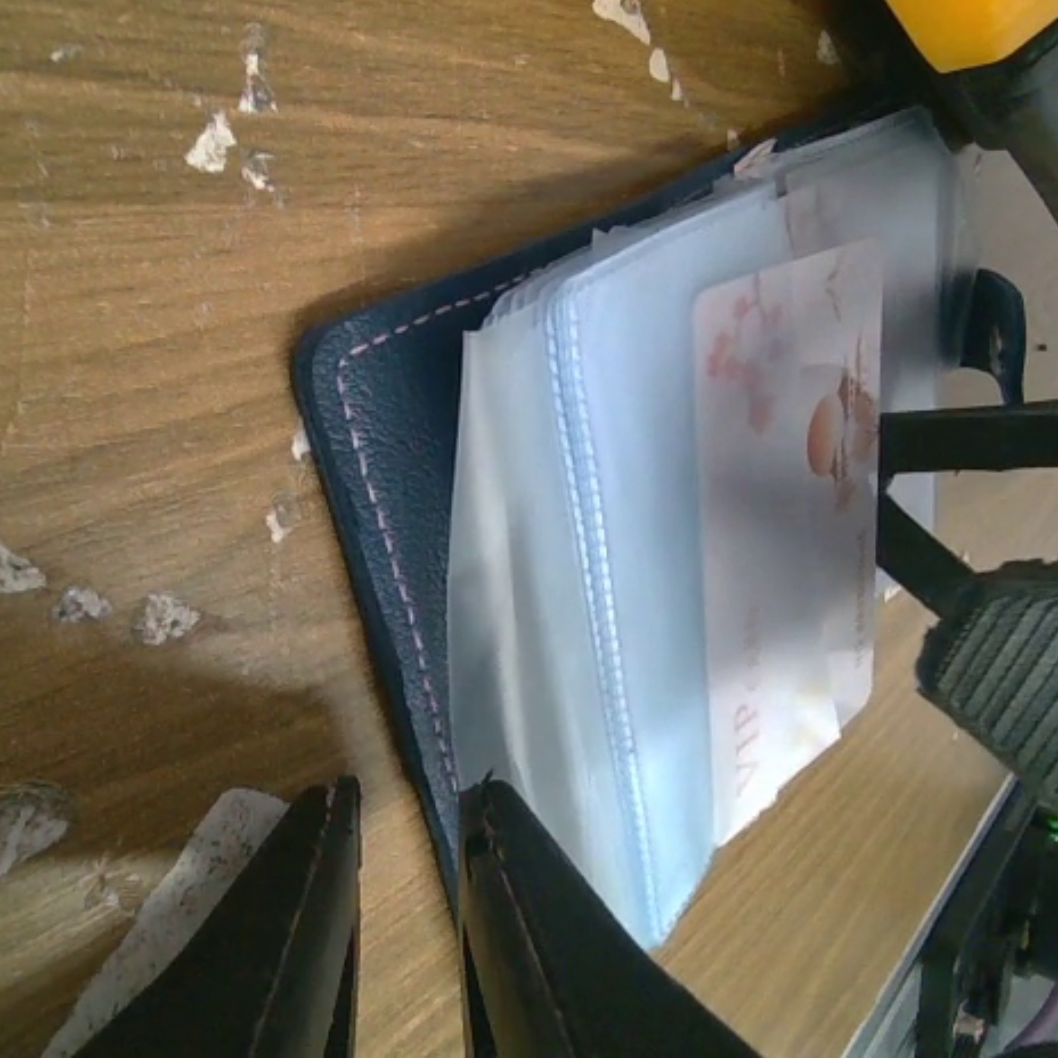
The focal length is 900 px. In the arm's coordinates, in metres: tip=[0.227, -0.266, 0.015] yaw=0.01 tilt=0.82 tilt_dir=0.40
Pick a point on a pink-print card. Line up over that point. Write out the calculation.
Pink-print card: pixel (785, 334)
Going straight down, the gripper lands at: (358, 816)
Offset right in the image ~ 0.068 m
Offset up in the image ~ 0.054 m
Image right, in the arm's axes = (cos(yaw), sin(yaw)) = (cos(0.01), sin(0.01)) = (1.000, 0.010)
Image up, in the arm's axes = (-sin(yaw), cos(yaw)) = (-0.010, 1.000)
Move = offset right * image right + offset up * image up = 0.068 * (1.000, 0.010) + 0.054 * (-0.010, 1.000) = (0.067, 0.055) m
Goal = tip + move = (0.227, -0.266) + (0.067, 0.055) = (0.294, -0.211) m
Length of the move = sqrt(0.067**2 + 0.055**2) = 0.087 m
Lined up before the move (within 0.02 m)? 0.087 >= 0.02, so no
